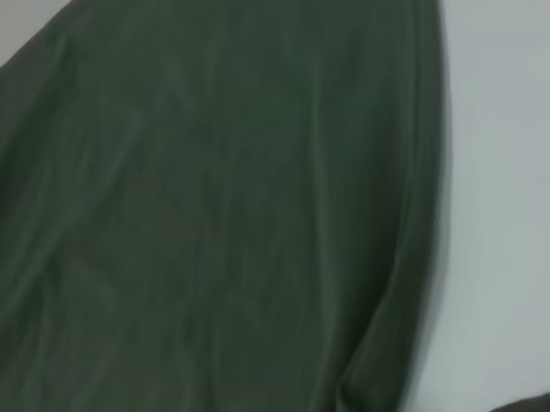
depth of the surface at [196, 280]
403 mm
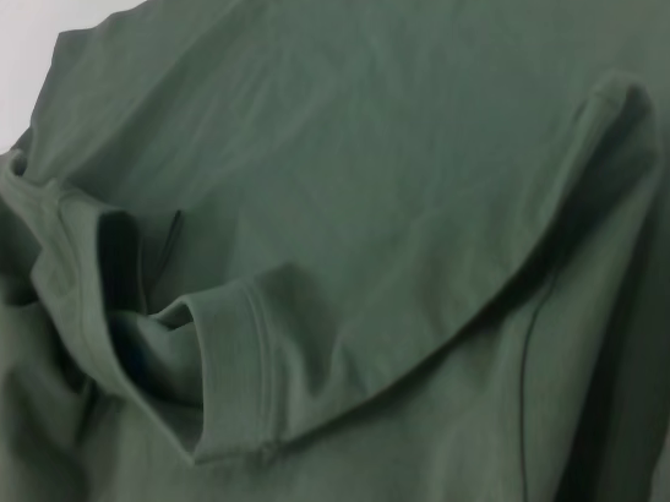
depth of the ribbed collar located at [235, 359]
305 mm
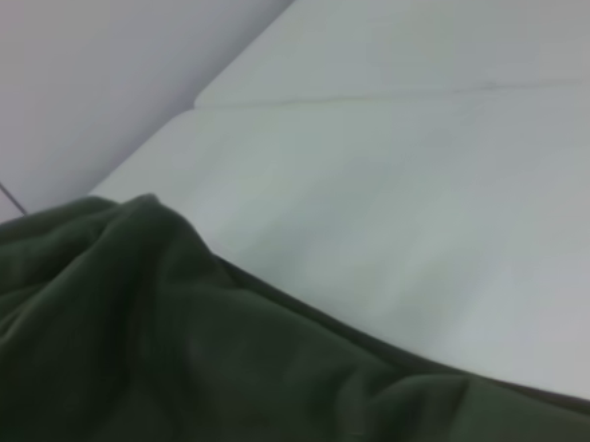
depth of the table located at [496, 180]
444 mm
